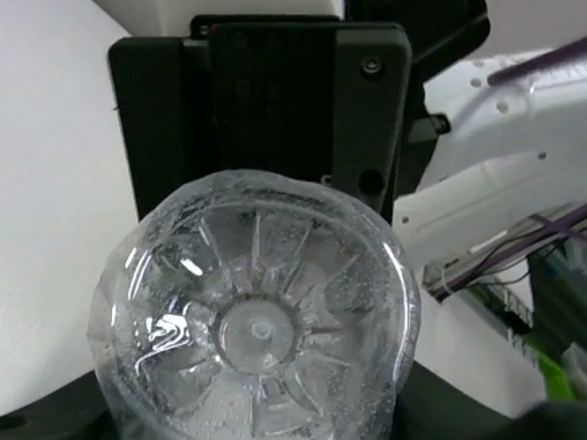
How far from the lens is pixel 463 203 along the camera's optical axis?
0.42 m

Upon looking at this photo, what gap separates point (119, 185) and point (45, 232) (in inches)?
4.21

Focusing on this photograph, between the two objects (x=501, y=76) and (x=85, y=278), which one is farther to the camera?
(x=85, y=278)

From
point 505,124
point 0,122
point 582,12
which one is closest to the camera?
point 505,124

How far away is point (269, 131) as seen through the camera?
0.527 feet

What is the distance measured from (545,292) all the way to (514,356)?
0.77 metres

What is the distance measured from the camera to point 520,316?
3.655 feet

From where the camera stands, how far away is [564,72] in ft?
1.07

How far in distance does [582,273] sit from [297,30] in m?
1.67

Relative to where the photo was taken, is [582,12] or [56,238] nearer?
[56,238]

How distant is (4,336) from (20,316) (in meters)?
0.02

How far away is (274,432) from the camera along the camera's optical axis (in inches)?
3.41

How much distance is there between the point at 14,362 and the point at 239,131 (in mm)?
317

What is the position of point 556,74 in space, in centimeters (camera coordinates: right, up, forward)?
(15.8, 8.7, 32.5)

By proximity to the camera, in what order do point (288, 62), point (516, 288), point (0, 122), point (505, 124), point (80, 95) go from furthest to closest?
point (516, 288), point (80, 95), point (0, 122), point (505, 124), point (288, 62)

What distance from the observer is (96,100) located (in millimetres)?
597

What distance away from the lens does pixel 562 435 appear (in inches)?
1.56

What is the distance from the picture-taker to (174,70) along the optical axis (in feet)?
0.49

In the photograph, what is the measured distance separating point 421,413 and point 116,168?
0.52 meters

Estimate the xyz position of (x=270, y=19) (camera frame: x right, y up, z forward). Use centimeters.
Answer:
(-0.7, 5.7, 15.6)

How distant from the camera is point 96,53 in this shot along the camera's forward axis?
644 mm

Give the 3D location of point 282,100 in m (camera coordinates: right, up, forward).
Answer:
(-0.003, 0.034, 0.156)

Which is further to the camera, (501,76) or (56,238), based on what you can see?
(56,238)
